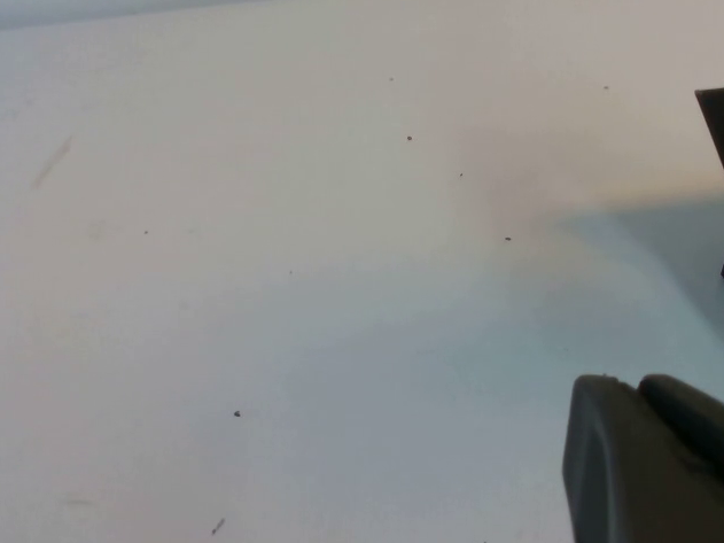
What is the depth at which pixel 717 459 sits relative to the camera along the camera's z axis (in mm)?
87

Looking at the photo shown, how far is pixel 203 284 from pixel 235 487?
0.13 m

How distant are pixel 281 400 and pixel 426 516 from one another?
0.290ft

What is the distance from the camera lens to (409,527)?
0.27 metres

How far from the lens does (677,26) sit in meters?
0.53

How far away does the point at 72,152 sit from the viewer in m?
0.51

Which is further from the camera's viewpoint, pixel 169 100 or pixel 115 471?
pixel 169 100

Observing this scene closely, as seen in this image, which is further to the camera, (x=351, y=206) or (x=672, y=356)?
(x=351, y=206)

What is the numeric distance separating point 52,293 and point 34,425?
0.310 feet

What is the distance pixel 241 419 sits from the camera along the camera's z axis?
1.038 ft

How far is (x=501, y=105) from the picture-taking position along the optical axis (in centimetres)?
48.1

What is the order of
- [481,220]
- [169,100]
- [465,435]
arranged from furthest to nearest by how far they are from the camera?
[169,100] > [481,220] > [465,435]

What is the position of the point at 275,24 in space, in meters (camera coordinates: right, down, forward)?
(-0.078, -0.223, 0.632)

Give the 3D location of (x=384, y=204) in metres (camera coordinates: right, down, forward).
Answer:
(0.014, -0.040, 0.419)

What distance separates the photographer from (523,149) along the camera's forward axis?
441mm

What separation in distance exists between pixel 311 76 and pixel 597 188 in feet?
0.82

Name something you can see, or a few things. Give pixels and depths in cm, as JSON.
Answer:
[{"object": "table", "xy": [226, 284], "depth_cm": 38.6}]

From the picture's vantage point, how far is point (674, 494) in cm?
7.8
